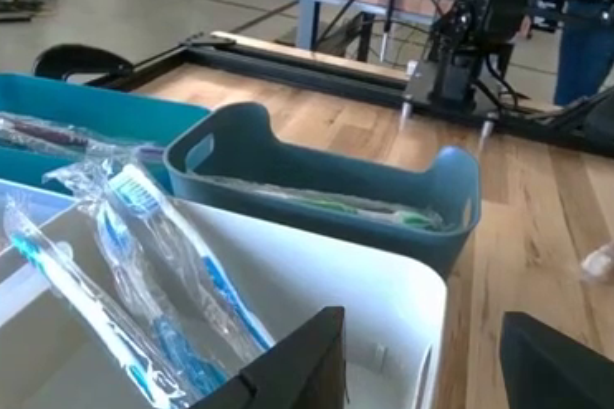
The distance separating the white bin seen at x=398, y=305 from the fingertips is 0.184 m.
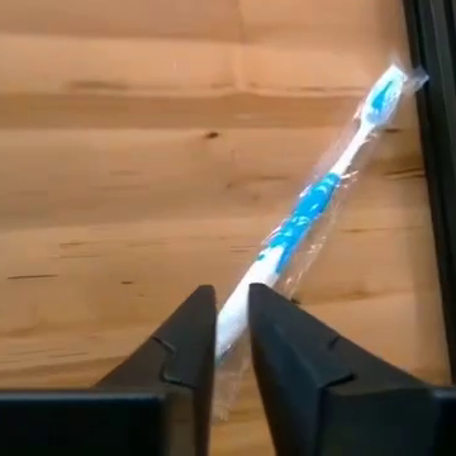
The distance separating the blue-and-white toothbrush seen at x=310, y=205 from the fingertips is 0.118 m.
